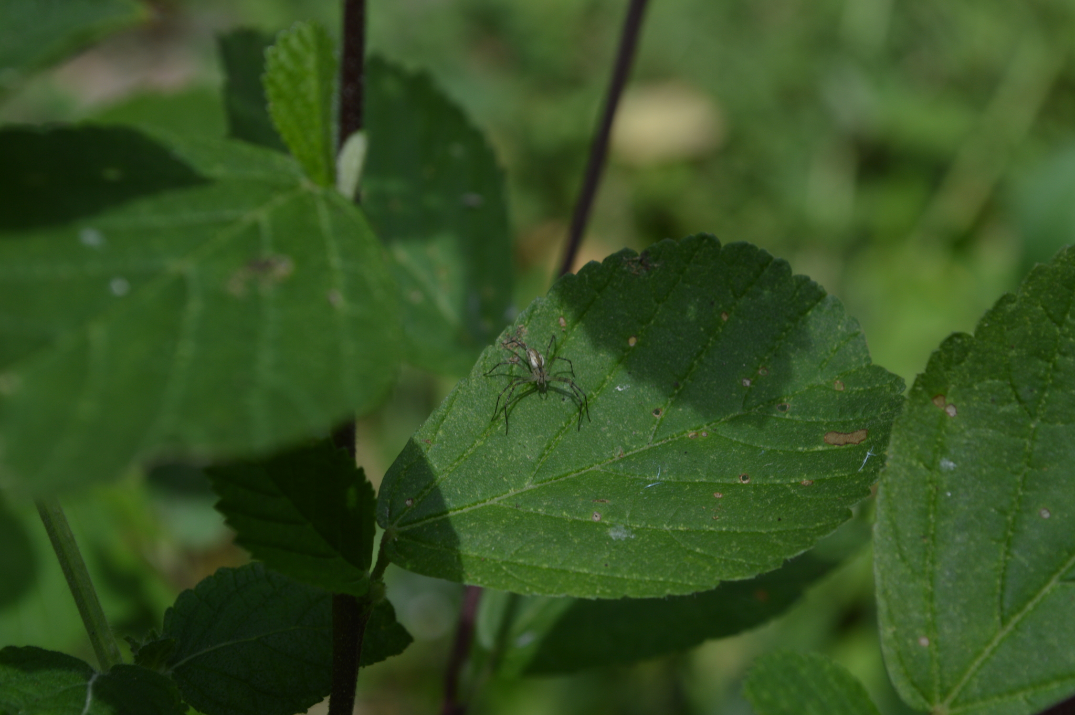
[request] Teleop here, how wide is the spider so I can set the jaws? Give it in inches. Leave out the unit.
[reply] 0.7
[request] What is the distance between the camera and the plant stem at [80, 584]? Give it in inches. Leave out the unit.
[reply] 9.0
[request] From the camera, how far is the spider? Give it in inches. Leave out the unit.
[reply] 9.7
